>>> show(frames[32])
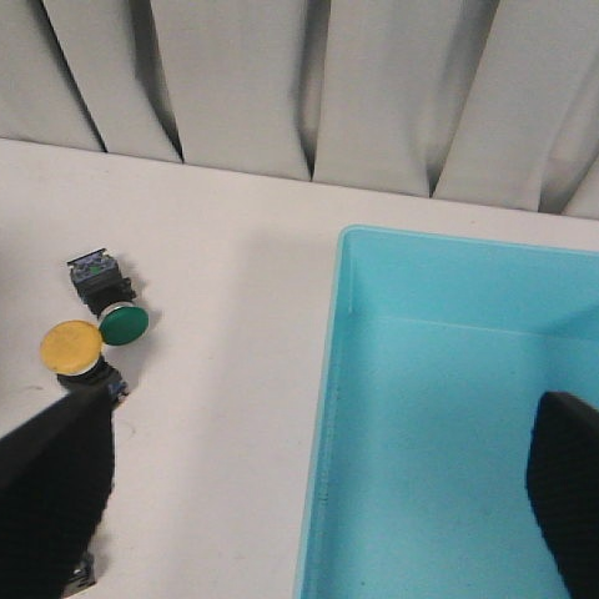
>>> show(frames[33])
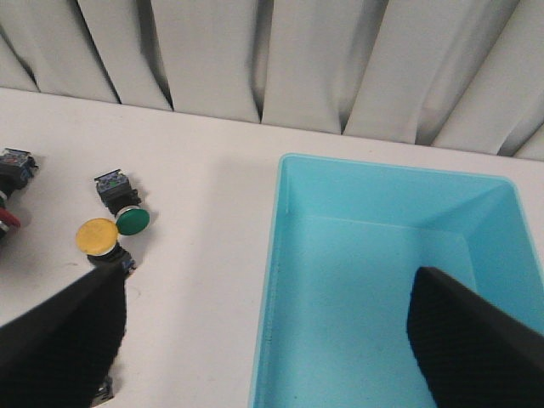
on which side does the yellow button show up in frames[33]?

Left

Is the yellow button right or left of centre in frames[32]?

Left

